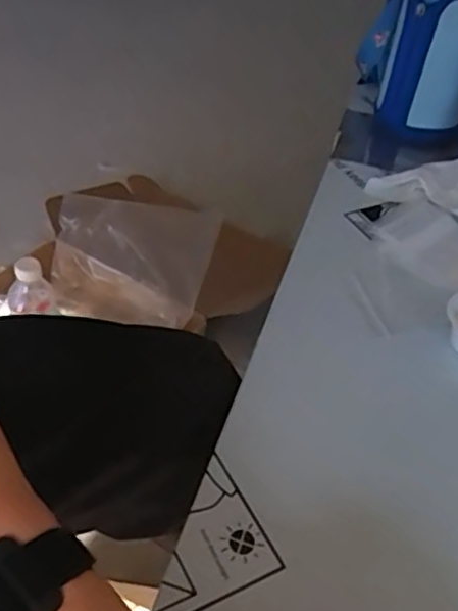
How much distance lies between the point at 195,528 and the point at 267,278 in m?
0.965

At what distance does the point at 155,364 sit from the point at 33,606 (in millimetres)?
216

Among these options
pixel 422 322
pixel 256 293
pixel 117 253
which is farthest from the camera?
pixel 256 293

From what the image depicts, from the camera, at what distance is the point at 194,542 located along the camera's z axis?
0.356 meters

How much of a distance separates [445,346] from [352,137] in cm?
35.2

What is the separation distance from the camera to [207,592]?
1.109 ft

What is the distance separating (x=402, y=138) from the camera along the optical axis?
0.718m

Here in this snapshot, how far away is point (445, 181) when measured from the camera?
61.7 cm

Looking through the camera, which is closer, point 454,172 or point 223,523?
point 223,523

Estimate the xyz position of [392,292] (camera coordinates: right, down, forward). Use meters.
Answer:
(0.129, -0.010, 0.516)

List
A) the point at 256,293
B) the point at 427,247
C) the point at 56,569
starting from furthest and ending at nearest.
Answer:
the point at 256,293, the point at 427,247, the point at 56,569

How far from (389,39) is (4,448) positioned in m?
0.623

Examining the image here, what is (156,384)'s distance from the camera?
0.443 meters

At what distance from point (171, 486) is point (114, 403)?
0.219 feet

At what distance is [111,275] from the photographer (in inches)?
43.01

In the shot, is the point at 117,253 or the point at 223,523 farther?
the point at 117,253

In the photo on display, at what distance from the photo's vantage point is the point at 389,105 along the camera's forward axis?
28.78 inches

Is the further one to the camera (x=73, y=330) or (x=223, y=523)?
(x=73, y=330)

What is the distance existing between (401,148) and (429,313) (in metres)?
0.279

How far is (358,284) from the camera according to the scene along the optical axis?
20.73 inches

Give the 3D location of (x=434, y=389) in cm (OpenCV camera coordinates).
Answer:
(14.2, 5.9, 45.0)

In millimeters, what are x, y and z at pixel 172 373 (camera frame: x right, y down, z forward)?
(-38, 47, 448)

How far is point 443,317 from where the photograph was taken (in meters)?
0.484
